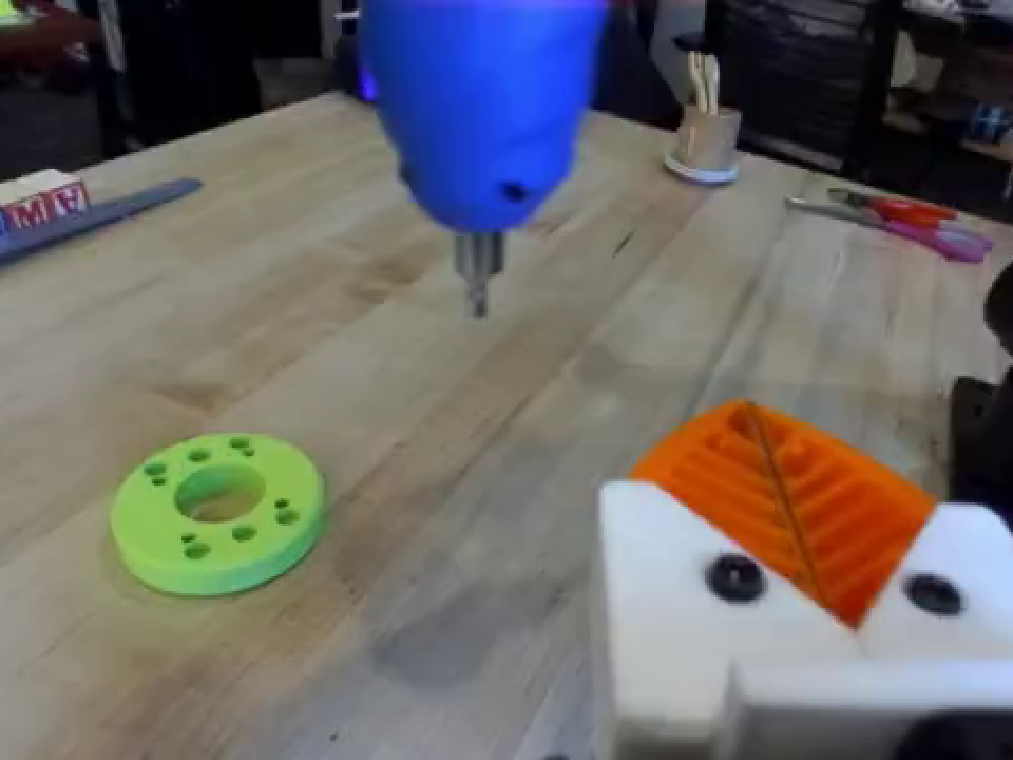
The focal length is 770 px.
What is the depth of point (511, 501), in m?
0.397
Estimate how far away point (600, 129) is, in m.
0.924
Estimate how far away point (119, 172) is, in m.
0.641
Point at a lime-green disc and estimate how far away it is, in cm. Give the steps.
Location: (197, 552)
Opposite edges: (110, 514), (321, 514)
Apparent size = 321 - 110 = 211 px
Actual size ≈ 8.8 cm
Depth = focal length * actual size / apparent size = 770 * 8.8 / 211 = 32.1 cm
